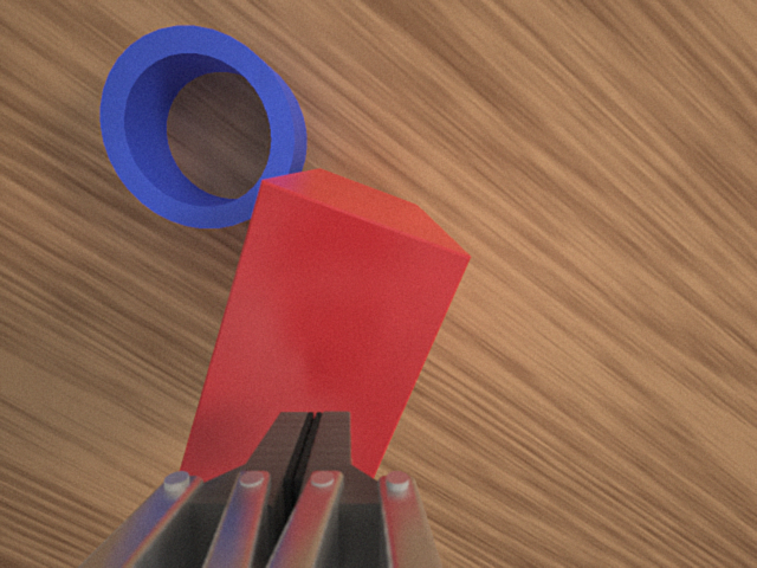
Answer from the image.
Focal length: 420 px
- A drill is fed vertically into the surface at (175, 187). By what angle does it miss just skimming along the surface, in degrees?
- 0 deg
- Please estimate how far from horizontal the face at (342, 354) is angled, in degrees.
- 0 deg
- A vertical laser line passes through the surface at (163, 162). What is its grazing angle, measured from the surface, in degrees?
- 0 deg
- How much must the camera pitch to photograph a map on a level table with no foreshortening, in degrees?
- 17 deg
